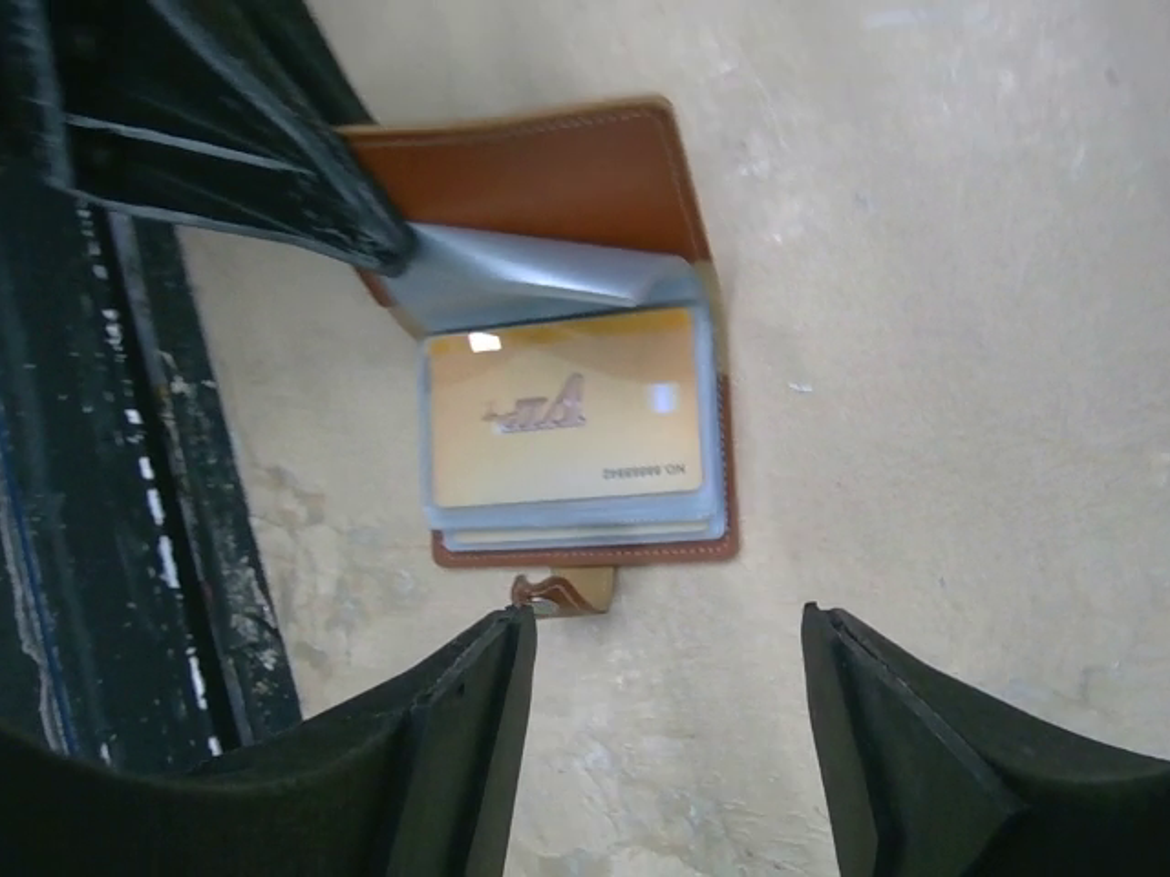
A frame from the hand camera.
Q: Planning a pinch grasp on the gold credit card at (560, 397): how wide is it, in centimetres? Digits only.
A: 5
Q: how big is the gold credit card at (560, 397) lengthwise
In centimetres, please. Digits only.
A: 9
